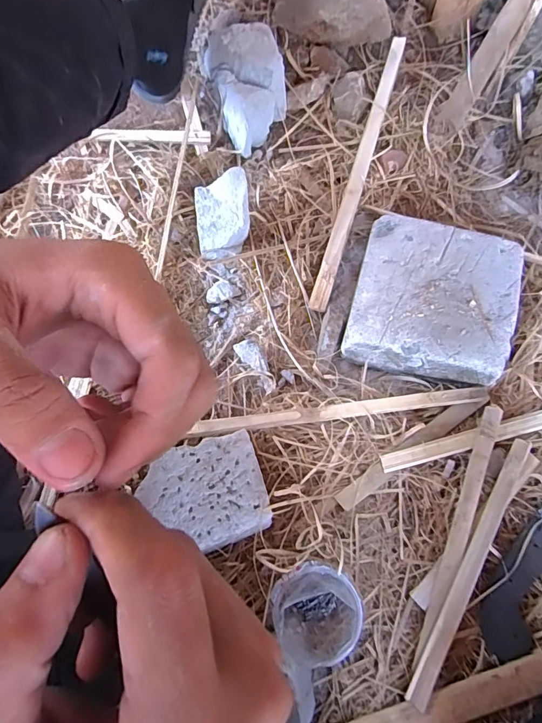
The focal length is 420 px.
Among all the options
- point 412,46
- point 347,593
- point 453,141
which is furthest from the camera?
point 412,46

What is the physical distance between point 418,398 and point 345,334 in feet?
0.410

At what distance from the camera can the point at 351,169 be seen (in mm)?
674

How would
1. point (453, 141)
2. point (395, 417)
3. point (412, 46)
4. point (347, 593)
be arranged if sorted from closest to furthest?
point (347, 593) < point (395, 417) < point (453, 141) < point (412, 46)

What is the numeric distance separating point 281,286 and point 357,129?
0.313 metres

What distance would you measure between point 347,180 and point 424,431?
1.345ft

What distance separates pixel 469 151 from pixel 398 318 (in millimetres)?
398

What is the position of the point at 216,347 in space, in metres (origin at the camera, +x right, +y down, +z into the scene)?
(-0.077, -0.020, 0.604)

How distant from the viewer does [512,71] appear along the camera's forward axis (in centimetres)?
73.9

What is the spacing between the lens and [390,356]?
1.752 ft

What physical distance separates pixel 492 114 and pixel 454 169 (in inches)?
5.51

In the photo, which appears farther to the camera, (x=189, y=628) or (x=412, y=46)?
(x=412, y=46)

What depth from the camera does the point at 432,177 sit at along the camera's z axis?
67.6 centimetres

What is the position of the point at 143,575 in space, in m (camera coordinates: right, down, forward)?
(-0.031, 0.053, 0.105)

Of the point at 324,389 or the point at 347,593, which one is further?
the point at 324,389

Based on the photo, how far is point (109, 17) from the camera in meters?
0.450

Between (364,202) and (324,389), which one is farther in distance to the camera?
(364,202)

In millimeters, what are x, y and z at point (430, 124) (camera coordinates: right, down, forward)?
(260, -385, 677)

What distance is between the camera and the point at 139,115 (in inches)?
28.47

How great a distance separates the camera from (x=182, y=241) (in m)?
0.634

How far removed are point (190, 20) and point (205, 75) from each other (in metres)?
0.139

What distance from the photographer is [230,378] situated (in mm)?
585

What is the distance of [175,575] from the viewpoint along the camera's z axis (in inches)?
4.22
